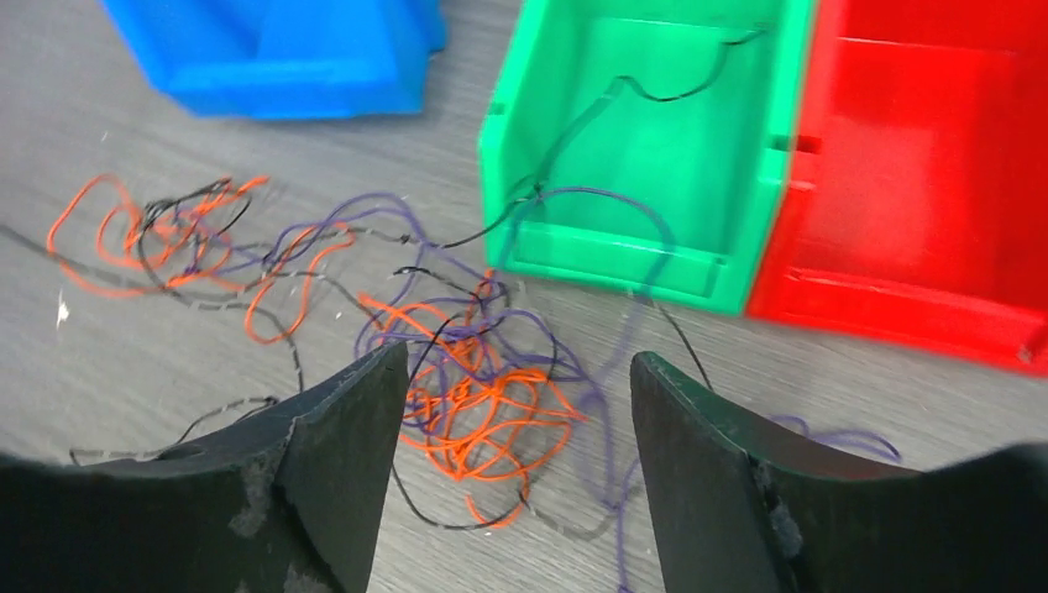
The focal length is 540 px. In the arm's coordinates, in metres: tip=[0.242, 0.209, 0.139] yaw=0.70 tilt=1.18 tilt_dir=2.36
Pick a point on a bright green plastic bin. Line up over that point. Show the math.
Bright green plastic bin: pixel (688, 153)
Going straight down, the gripper lands at: (573, 403)
Offset right in the image: about 0.065 m
Offset up in the image: about 0.131 m
Image right, in the arm's axes = (cos(yaw), sin(yaw)) = (cos(0.70), sin(0.70)) = (0.765, 0.644)
Image up, in the arm's axes = (-sin(yaw), cos(yaw)) = (-0.644, 0.765)
Move = offset right * image right + offset up * image up = 0.065 * (0.765, 0.644) + 0.131 * (-0.644, 0.765) = (-0.035, 0.142) m
New position = tip + move = (0.242, 0.209) + (-0.035, 0.142) = (0.207, 0.351) m
Length of the move = sqrt((-0.035)^2 + 0.142^2) = 0.146 m
Lined up before the move (within 0.02 m)? 0.146 >= 0.02, so no
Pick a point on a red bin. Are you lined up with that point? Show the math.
Red bin: pixel (907, 252)
Going straight down, the gripper lands at: (573, 403)
Offset right in the image: about 0.161 m
Offset up in the image: about 0.068 m
Image right, in the arm's axes = (cos(yaw), sin(yaw)) = (cos(0.70), sin(0.70)) = (0.765, 0.644)
Image up, in the arm's axes = (-sin(yaw), cos(yaw)) = (-0.644, 0.765)
Move = offset right * image right + offset up * image up = 0.161 * (0.765, 0.644) + 0.068 * (-0.644, 0.765) = (0.079, 0.156) m
New position = tip + move = (0.242, 0.209) + (0.079, 0.156) = (0.321, 0.365) m
Length of the move = sqrt(0.079^2 + 0.156^2) = 0.175 m
Lined up (within 0.02 m)? 0.175 >= 0.02, so no
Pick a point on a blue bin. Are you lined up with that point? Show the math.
Blue bin: pixel (205, 58)
Going straight down, the gripper lands at: (573, 403)
Offset right in the image: about -0.215 m
Offset up in the image: about 0.203 m
Image right, in the arm's axes = (cos(yaw), sin(yaw)) = (cos(0.70), sin(0.70)) = (0.765, 0.644)
Image up, in the arm's axes = (-sin(yaw), cos(yaw)) = (-0.644, 0.765)
Move = offset right * image right + offset up * image up = -0.215 * (0.765, 0.644) + 0.203 * (-0.644, 0.765) = (-0.295, 0.017) m
New position = tip + move = (0.242, 0.209) + (-0.295, 0.017) = (-0.053, 0.226) m
Length of the move = sqrt((-0.295)^2 + 0.017^2) = 0.295 m
Lined up (within 0.02 m)? 0.295 >= 0.02, so no
